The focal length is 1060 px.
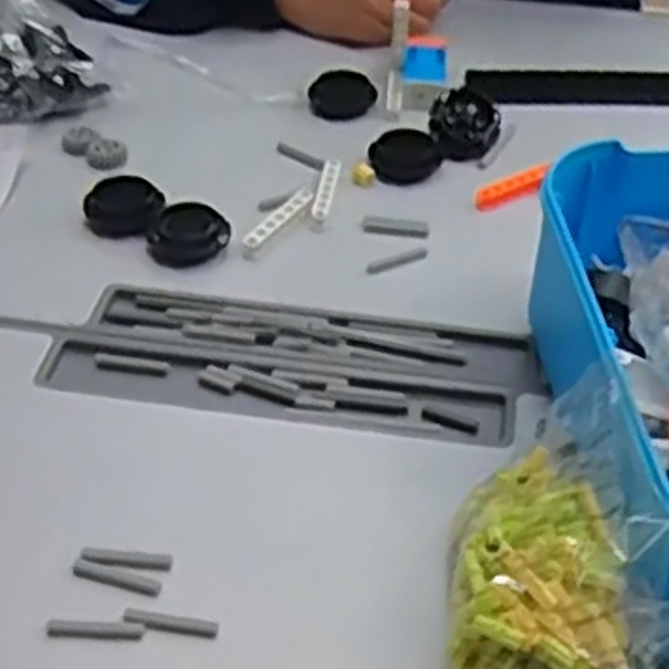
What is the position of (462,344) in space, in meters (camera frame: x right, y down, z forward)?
(0.068, 0.006, 0.571)

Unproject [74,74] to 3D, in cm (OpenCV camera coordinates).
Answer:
(-17.4, -17.2, 72.9)

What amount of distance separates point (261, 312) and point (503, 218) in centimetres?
17.1

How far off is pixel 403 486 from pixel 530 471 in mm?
90

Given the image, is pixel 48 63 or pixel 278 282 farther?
pixel 48 63

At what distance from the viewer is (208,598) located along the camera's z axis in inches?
17.38

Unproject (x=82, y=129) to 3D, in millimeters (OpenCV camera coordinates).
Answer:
(-162, -130, 698)

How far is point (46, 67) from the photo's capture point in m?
0.712

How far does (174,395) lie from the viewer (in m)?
0.537

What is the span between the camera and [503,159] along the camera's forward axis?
0.709 metres

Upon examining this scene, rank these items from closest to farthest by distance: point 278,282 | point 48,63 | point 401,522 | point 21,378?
point 401,522, point 21,378, point 278,282, point 48,63

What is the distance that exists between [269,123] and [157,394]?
25.8cm

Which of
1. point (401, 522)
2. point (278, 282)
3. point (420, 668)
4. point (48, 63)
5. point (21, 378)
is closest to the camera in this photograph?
point (420, 668)

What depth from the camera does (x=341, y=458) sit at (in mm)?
506

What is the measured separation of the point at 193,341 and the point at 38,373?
3.20 inches

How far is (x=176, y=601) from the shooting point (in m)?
0.440

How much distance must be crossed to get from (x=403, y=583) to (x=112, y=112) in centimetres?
41.6

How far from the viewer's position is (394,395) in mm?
542

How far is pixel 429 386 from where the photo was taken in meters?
0.548

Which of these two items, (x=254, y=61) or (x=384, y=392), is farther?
(x=254, y=61)

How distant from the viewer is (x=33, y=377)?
0.538m

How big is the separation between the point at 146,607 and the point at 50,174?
0.327 m

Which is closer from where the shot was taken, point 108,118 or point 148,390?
point 148,390
